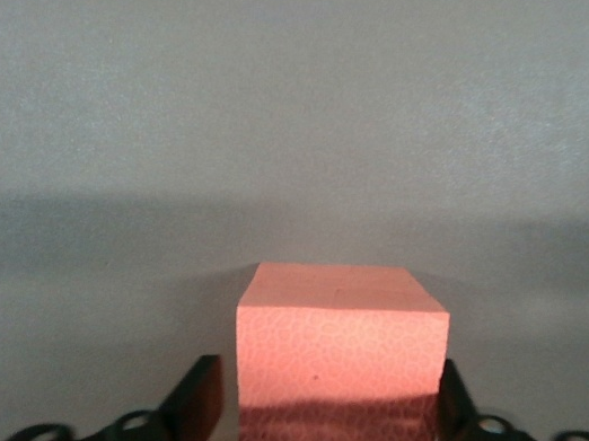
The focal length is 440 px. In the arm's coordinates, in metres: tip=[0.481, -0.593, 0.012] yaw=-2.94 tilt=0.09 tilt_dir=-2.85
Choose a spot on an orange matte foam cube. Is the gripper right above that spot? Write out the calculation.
Orange matte foam cube: at (342, 344)
Spot straight below the gripper: (327, 387)
Error right in the picture ≈ 0.004 m
Error up in the picture ≈ 0.031 m
Picture right, in the arm's axes = (cos(yaw), sin(yaw)) = (cos(-2.94), sin(-2.94)) = (-0.980, -0.200)
Picture up, in the arm's axes = (-sin(yaw), cos(yaw)) = (0.200, -0.980)
Move = error right * picture right + error up * picture up = 0.004 * (-0.980, -0.200) + 0.031 * (0.200, -0.980) = (0.002, -0.031) m
Target = tip + move = (0.481, -0.593) + (0.002, -0.031) = (0.483, -0.624) m
Distance to move = sqrt(0.002^2 + (-0.031)^2) = 0.031 m
Lined up (within 0.02 m)? 0.031 >= 0.02, so no
